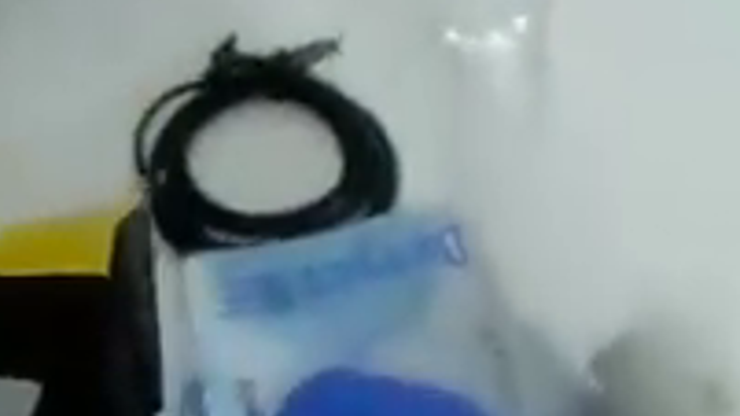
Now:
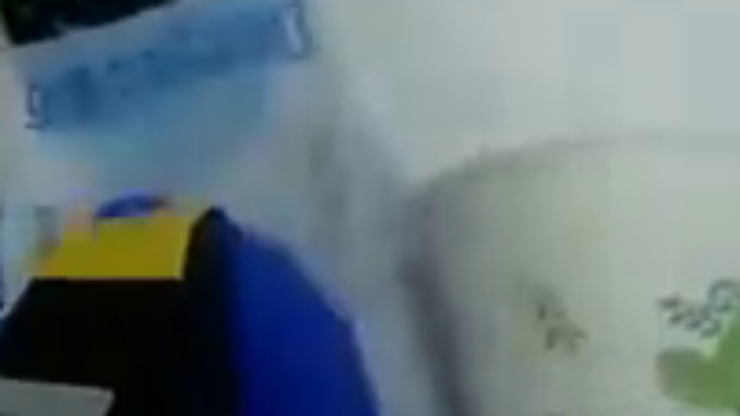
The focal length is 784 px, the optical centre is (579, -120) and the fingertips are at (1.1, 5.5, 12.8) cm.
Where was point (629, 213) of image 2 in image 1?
out of view
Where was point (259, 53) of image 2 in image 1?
[425, 261]
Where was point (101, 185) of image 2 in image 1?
[301, 361]
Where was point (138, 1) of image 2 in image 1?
[298, 224]
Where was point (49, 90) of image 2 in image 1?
[238, 289]
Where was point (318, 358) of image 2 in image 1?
out of view
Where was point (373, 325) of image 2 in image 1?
out of view
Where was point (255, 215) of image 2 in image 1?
[445, 378]
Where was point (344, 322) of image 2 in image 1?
out of view
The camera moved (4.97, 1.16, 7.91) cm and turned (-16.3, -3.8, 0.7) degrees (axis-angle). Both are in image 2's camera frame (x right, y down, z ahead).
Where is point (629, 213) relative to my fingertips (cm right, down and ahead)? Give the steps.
Same point in image 1: out of view, so can't triangulate
Estimated depth ≈ 11.0 cm
Right of the camera ≈ 0.8 cm
Down from the camera ≈ 5.0 cm
From the fingertips = (right, down, depth) - fingertips = (0.8, 5.0, 11.0) - (1.1, 5.5, 12.8) = (-0.3, -0.5, -1.8) cm
Between the fingers? yes
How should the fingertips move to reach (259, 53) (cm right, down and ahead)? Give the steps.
Same point in image 1: (425, 261)
Lens distortion: significant, but it mostly cancels in the depth
With the camera's turn undone = (425, 261) rotated by (16.3, 3.8, -0.7) degrees = (493, 12)
Disparity in x = 493 - 259 = 234 px
Pixels from centre = 493 - 579 = -86 px
Depth = (focal length * move right - pixels from centre * move ahead) / disparity = (784 * 4.97 - (-86) * 7.91) / 234 = (3896.48 - (-680.26)) / 234 = 4576.74 / 234 = 19.6 cm
Right of the camera ≈ -8.7 cm
Down from the camera ≈ 4.7 cm
From the fingertips = (right, down, depth) - fingertips = (-8.7, 4.7, 19.6) - (1.1, 5.5, 12.8) = (-9.8, -0.8, 6.8) cm
Between the fingers? no
